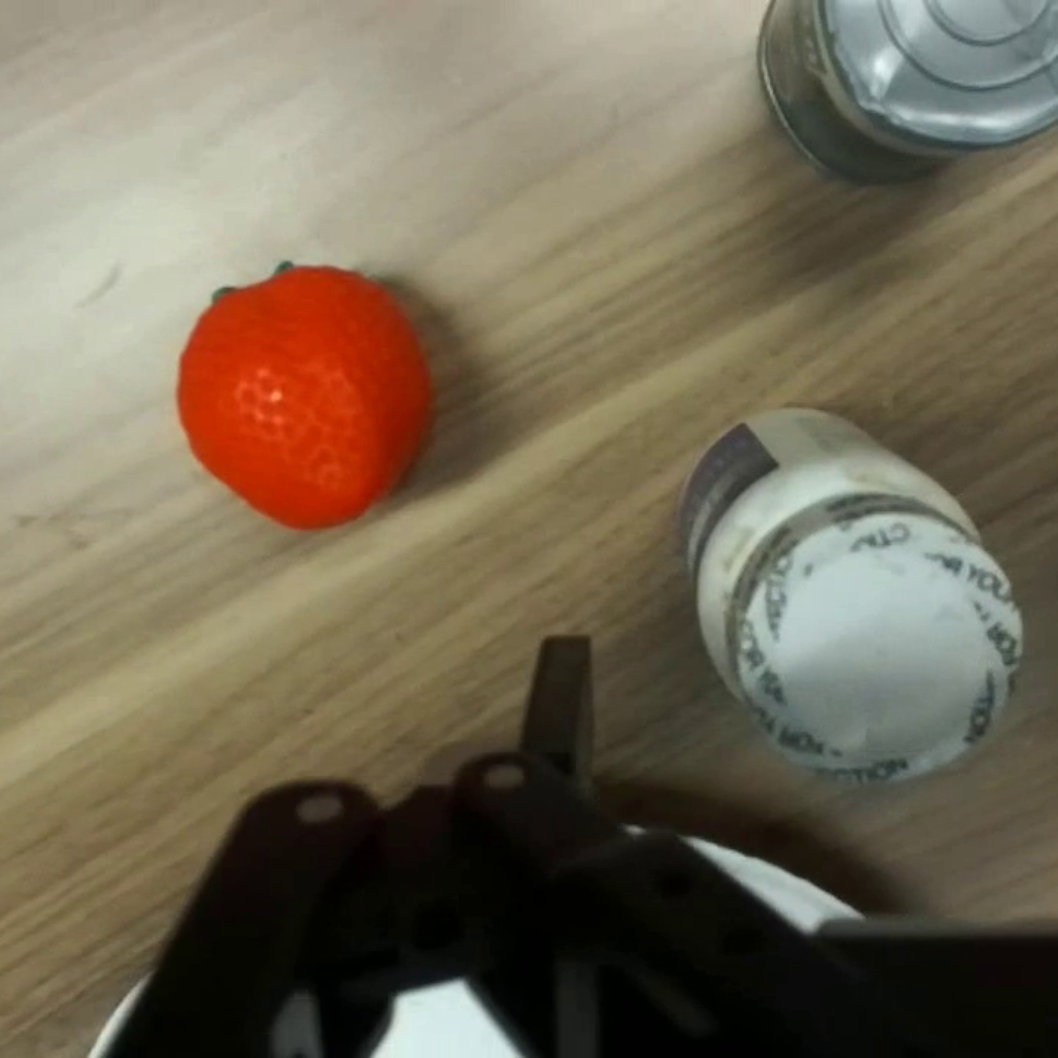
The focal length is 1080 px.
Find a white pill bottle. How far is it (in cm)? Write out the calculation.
Location: (875, 654)
Opposite edges: (729, 693), (955, 498)
Apparent size = √((955 − 729)² + (693 − 498)²) = 298 px
True size ≈ 4.4 cm
Distance from the camera = focal length × true size / apparent size = 1080 × 4.4 / 298 = 15.9 cm
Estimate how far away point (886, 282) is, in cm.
21.7
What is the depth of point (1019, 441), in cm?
22.6
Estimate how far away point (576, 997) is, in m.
0.098
